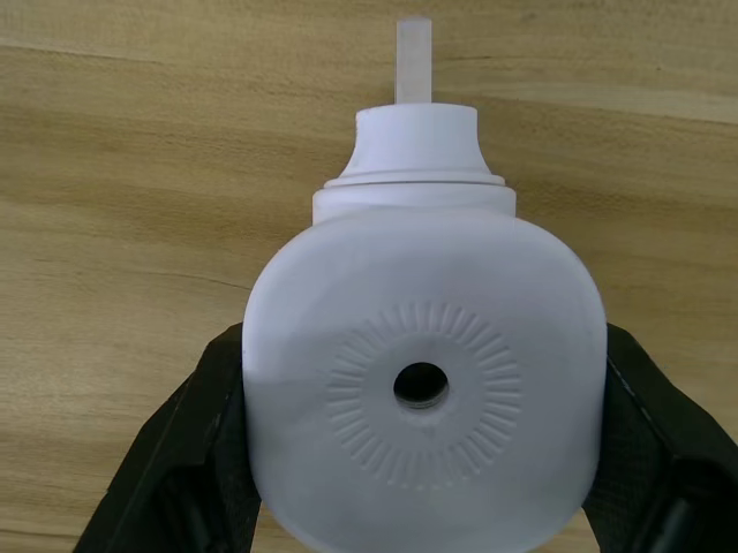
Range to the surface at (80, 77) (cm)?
Approx. 10.6 cm

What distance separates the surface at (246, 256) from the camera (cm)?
Approx. 11.4 cm

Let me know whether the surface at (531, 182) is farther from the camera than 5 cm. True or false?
True

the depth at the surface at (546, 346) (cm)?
Approx. 6.8 cm

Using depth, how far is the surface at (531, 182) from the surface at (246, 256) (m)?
Approx. 0.074 m

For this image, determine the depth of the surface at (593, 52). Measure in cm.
Approx. 10.6 cm

